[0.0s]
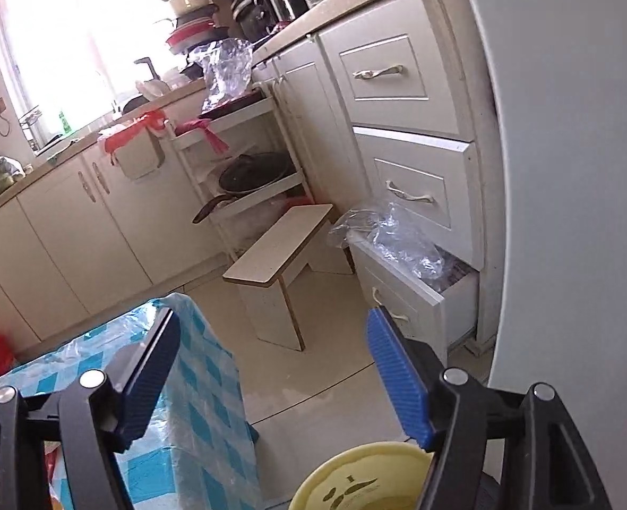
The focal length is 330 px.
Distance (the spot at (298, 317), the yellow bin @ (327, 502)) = 65.6 cm.
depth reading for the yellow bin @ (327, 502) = 38.2 cm.
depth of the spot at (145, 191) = 113.2 cm.
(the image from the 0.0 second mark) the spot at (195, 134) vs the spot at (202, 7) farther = The spot at (202, 7).
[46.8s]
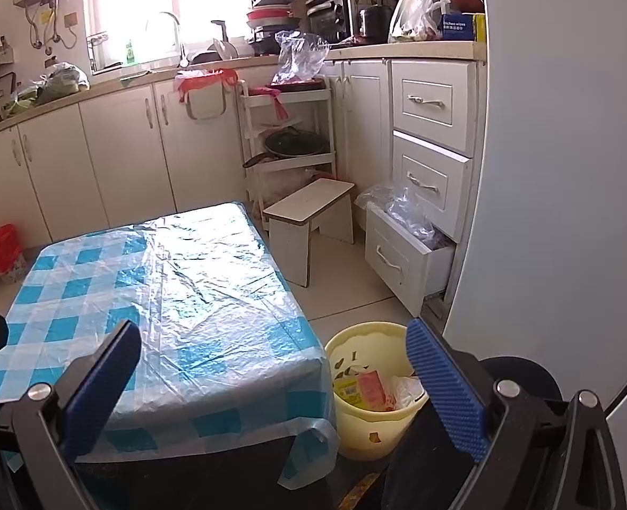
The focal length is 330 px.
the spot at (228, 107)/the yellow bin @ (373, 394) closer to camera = The yellow bin @ (373, 394).
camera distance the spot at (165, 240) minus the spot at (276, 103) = -51.9 cm.
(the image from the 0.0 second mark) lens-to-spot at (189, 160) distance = 108.0 cm.
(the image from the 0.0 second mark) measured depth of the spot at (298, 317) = 101.0 cm.
